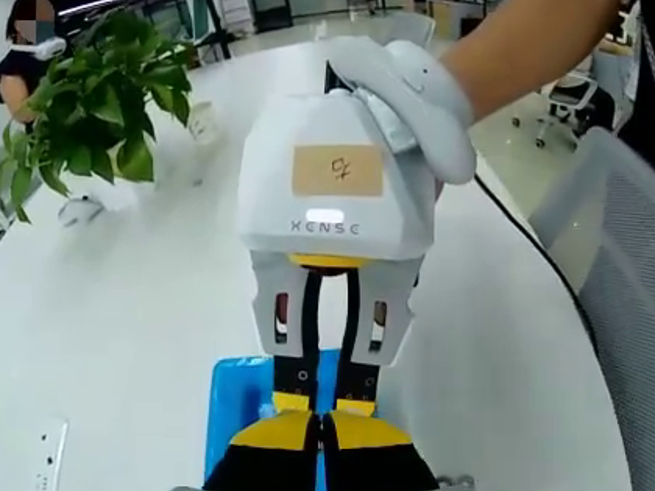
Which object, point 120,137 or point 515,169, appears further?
point 515,169

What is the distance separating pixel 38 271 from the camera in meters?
0.447

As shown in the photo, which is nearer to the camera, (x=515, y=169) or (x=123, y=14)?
(x=123, y=14)

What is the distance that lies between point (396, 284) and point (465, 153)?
0.261 ft

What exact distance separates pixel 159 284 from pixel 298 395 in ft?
0.975

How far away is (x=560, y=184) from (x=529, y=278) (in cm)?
12.9

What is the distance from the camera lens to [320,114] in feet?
0.316

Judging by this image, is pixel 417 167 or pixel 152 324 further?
pixel 152 324

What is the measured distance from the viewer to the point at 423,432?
8.93 inches

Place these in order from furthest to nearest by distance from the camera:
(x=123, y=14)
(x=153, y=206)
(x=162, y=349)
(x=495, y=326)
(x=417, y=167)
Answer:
(x=153, y=206)
(x=123, y=14)
(x=162, y=349)
(x=495, y=326)
(x=417, y=167)

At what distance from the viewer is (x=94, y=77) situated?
32.6 cm

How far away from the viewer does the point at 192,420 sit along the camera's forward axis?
0.254 metres

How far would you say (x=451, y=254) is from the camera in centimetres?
35.4

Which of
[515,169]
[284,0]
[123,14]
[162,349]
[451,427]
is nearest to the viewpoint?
[451,427]

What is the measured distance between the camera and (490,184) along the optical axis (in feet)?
1.425

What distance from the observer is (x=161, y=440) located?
0.784 feet

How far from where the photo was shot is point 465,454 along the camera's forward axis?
20.7cm

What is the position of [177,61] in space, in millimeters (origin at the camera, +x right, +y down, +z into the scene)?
(-226, -285, 410)

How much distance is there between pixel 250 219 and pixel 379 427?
7.5 cm

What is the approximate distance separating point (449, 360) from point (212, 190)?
43.0cm

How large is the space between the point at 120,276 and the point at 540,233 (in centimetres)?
57.7

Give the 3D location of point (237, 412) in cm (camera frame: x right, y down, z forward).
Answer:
(-7.5, 13.9, 24.3)

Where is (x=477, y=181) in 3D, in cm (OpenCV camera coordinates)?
(22.0, -9.5, 44.3)
